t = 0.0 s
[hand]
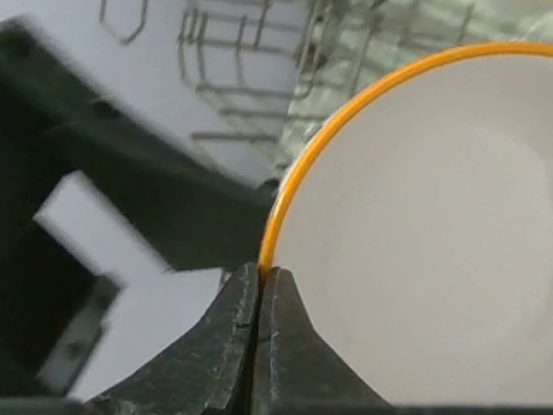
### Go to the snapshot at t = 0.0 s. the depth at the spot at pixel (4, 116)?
I'd estimate 21.3 cm.

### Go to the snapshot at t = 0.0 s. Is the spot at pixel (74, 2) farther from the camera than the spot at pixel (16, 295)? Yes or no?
Yes.

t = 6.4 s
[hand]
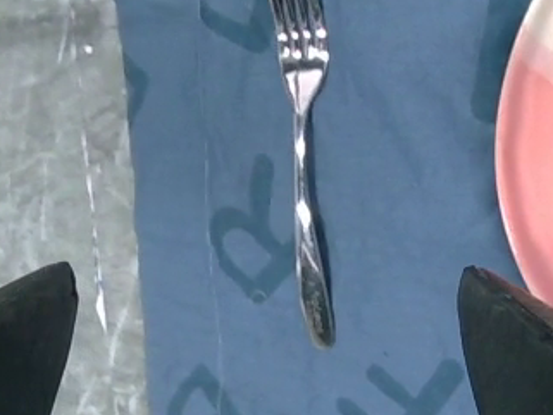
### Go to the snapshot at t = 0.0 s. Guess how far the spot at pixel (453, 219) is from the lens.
Its depth is about 17.1 cm.

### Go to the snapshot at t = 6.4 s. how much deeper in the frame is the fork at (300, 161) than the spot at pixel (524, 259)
by 4.8 cm

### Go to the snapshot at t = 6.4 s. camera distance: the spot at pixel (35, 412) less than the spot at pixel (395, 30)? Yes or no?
Yes.

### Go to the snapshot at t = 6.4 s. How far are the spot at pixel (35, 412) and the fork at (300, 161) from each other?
Around 17.3 cm.

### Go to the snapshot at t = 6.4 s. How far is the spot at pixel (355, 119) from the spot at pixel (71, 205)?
Around 18.0 cm.

